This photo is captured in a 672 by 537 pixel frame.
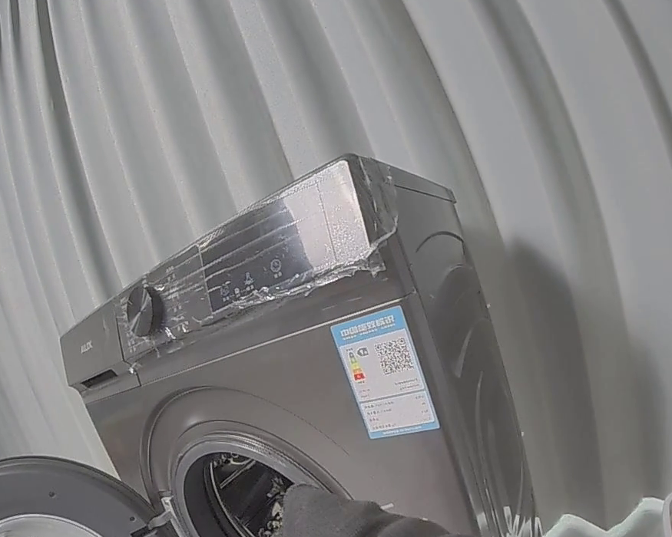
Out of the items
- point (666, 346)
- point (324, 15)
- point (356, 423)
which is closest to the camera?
point (356, 423)

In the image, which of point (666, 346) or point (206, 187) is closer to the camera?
point (666, 346)

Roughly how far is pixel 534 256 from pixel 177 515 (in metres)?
0.82

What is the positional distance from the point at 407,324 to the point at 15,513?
2.072ft

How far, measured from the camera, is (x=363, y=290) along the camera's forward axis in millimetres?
327

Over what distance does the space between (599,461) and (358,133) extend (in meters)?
0.92

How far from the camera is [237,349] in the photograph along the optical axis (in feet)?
1.30

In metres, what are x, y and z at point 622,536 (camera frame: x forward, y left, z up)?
(0.661, -0.683, -0.594)

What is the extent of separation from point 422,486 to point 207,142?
106.9 cm

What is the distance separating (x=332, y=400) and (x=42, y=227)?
5.378 ft

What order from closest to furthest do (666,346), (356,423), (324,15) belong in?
1. (356,423)
2. (666,346)
3. (324,15)

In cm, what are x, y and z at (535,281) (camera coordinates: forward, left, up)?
(78.5, -41.6, -1.6)

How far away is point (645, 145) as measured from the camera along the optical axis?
0.65 metres

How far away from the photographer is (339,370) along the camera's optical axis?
346mm

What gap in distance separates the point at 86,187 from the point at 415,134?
1195mm

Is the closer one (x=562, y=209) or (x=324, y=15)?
(x=562, y=209)

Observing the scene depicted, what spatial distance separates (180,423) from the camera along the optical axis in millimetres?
483

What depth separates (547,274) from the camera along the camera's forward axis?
29.71 inches

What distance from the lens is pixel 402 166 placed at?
842mm

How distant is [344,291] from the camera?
0.33 m

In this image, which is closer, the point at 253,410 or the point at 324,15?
the point at 253,410

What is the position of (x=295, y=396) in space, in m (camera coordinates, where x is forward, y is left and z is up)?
(0.375, 0.040, -0.124)

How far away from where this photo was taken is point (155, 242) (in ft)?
3.85
